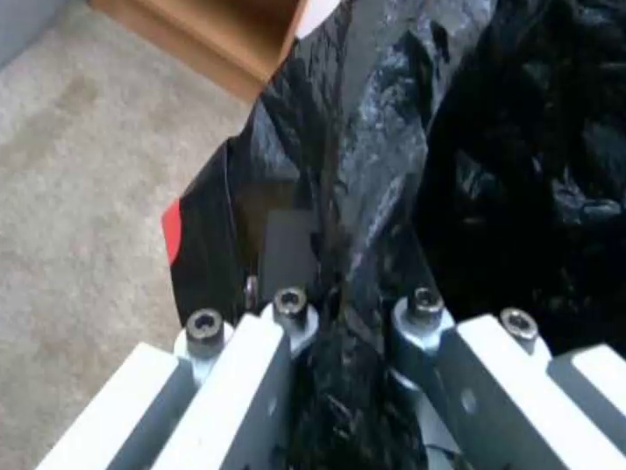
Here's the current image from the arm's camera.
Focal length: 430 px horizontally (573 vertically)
When you look at this photo, can you tell me which of the two, the surface at column 58, row 314 or the surface at column 164, row 368, is positioned farther away from the camera that took it? Answer: the surface at column 58, row 314
How far is it from the surface at column 58, row 314 over to the surface at column 516, row 459? Answer: about 0.492 metres
How far are the surface at column 194, row 134 and the surface at column 208, row 188 from each other? Answer: about 0.646 metres
Need the farther of the surface at column 41, row 447 and the surface at column 181, row 390 from the camera. Answer: the surface at column 41, row 447
How far is the surface at column 208, row 188 from me, looking through this camera? Answer: about 0.151 metres
